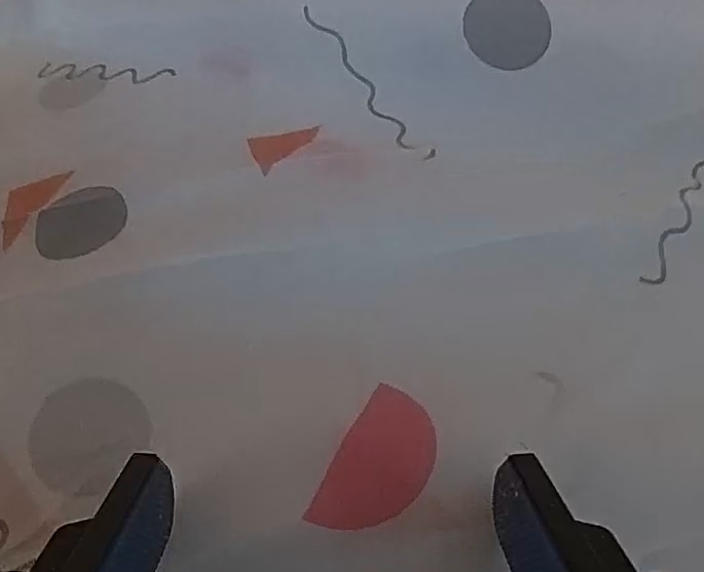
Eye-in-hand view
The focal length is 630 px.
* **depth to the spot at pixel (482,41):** 20.8 cm
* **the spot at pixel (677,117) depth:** 19.7 cm
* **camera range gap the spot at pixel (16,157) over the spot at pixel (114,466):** 7.7 cm
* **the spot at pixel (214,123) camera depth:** 21.5 cm
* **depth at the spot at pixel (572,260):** 17.0 cm
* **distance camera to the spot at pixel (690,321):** 15.6 cm
